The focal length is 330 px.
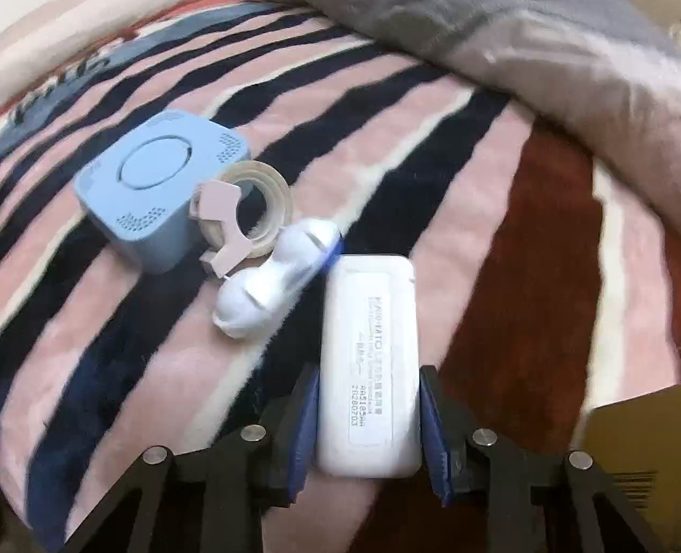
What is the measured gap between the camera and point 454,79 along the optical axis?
10.83 inches

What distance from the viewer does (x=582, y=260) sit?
155mm

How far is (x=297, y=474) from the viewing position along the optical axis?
0.233ft

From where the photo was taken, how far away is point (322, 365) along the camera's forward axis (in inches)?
4.31

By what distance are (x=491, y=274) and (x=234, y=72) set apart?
258mm

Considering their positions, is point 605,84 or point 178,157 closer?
point 178,157

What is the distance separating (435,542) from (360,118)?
0.237m

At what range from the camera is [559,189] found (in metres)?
0.190

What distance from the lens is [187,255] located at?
143 mm

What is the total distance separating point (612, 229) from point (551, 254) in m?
0.084

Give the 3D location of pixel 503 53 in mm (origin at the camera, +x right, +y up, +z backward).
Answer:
(147, 213, -229)

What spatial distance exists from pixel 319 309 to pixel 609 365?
0.147m

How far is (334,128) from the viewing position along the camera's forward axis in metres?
0.196

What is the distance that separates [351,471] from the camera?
0.092 meters

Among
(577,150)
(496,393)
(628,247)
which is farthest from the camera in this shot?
(577,150)

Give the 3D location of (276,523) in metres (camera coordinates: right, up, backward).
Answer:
(-0.024, -0.086, -0.091)

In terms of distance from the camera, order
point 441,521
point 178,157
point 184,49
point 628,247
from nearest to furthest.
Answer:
point 441,521, point 178,157, point 628,247, point 184,49

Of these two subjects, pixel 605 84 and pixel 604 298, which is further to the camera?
pixel 605 84

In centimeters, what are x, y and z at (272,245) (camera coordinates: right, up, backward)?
(-3.0, 1.4, -14.3)

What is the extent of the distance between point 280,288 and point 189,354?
4.8 cm

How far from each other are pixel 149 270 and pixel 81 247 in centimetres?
5.5

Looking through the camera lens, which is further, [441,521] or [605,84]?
[605,84]

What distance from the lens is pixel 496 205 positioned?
0.169 m
